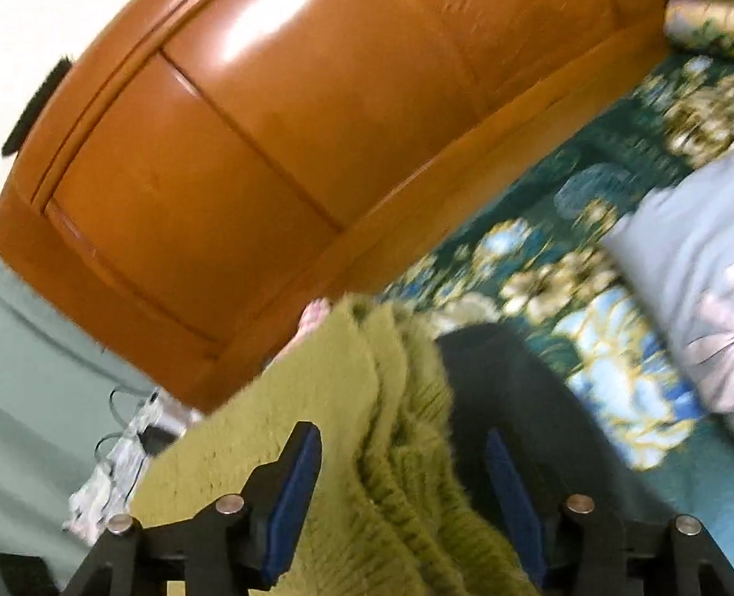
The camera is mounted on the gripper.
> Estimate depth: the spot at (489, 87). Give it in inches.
The spot at (489, 87) sits about 19.6 inches away.
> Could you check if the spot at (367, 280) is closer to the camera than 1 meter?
yes
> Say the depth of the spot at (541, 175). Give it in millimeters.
The camera is 550 millimeters from the spot at (541, 175).
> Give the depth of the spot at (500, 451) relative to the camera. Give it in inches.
Roughly 3.8 inches.
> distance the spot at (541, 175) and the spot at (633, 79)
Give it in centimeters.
The distance is about 33.7 centimeters.
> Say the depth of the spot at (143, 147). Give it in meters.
Approximately 0.427 meters.
